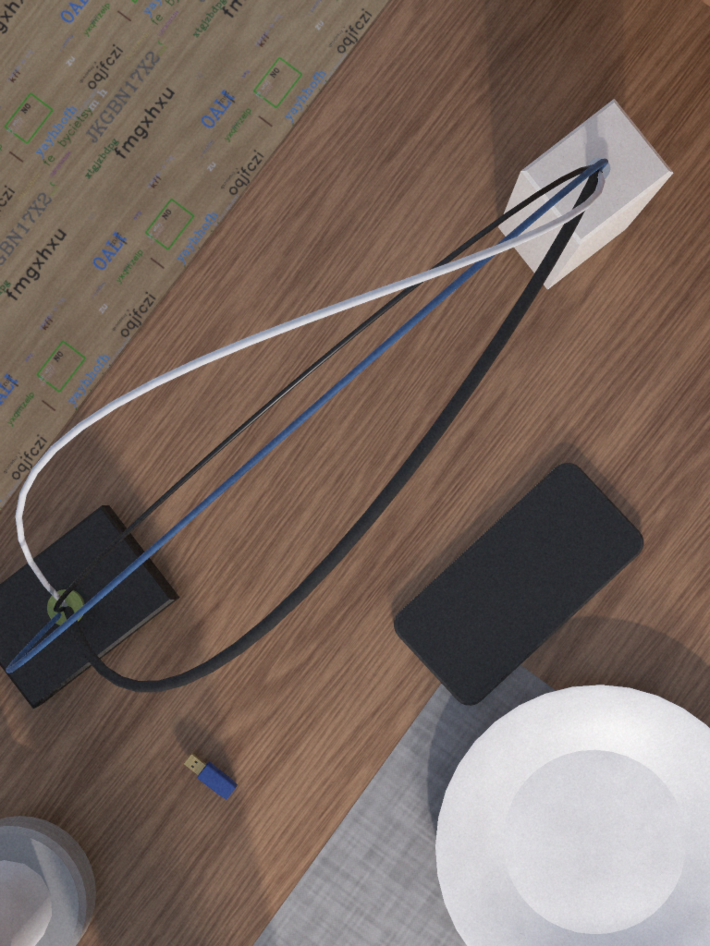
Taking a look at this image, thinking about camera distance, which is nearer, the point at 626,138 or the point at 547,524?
the point at 626,138

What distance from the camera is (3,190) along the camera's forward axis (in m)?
1.56

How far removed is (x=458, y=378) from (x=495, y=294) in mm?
60

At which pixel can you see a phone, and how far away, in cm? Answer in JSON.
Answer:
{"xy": [518, 584], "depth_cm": 84.4}

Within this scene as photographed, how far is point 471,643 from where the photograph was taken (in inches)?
33.20

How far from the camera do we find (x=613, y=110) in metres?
0.72

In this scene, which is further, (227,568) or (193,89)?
(193,89)

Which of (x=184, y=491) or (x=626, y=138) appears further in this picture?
(x=184, y=491)

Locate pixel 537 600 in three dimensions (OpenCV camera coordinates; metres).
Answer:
(0.117, 0.082, 0.843)

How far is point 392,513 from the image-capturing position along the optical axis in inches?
33.69

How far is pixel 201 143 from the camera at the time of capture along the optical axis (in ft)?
5.10

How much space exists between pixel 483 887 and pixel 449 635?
160 mm

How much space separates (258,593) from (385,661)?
0.307 feet

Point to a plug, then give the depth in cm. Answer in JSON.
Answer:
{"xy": [212, 776], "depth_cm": 84.0}

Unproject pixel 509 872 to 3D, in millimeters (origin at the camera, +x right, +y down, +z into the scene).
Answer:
(99, 255, 842)

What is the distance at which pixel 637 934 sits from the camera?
0.84m

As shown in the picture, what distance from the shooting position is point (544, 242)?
781 mm

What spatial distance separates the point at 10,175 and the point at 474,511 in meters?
0.93

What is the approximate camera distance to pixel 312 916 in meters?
0.85
